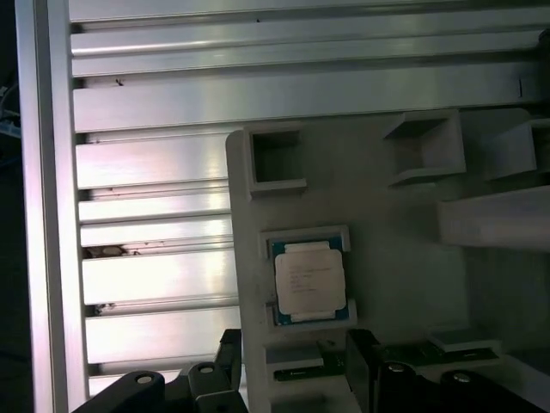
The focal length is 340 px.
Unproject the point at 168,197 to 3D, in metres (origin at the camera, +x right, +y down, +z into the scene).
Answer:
(-0.073, -0.010, 0.236)

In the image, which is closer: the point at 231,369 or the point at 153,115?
the point at 231,369

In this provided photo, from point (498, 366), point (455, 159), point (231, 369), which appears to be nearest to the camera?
point (231, 369)

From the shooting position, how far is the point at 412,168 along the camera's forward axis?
23.3 cm

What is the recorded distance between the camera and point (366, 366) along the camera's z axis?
11.5 cm

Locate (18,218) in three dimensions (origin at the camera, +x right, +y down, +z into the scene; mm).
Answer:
(-779, 23, 1028)

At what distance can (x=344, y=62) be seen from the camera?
0.799 ft

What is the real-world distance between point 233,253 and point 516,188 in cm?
20.2

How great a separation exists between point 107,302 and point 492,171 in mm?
275

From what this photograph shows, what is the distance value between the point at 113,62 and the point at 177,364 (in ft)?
0.710

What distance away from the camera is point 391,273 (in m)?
0.230

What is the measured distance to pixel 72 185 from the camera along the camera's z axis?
235 millimetres

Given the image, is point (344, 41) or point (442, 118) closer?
point (442, 118)

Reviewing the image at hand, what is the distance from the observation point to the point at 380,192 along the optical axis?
0.232 metres

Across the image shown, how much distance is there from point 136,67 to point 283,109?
0.109 metres

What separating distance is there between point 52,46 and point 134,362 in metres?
0.229

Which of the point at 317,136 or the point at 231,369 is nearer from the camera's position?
the point at 231,369

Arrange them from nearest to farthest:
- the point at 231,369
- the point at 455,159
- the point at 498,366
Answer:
1. the point at 231,369
2. the point at 455,159
3. the point at 498,366

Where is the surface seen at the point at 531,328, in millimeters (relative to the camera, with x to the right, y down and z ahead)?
(177, 80, 231)

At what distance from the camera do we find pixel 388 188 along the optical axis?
232mm

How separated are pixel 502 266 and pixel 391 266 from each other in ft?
0.256

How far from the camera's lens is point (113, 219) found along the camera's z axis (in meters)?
0.236

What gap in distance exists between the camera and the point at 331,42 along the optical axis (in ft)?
0.797
